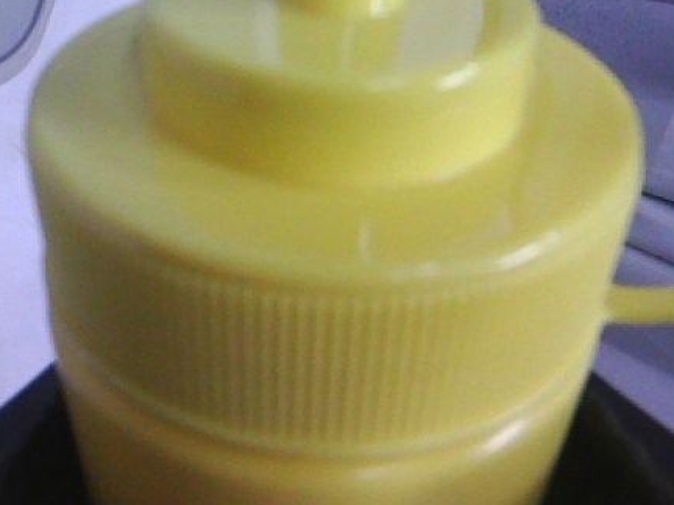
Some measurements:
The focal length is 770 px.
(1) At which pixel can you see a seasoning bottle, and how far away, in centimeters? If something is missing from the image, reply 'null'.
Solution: (333,284), 5.7 centimetres
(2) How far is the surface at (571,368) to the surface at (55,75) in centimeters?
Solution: About 5.8 centimetres apart.
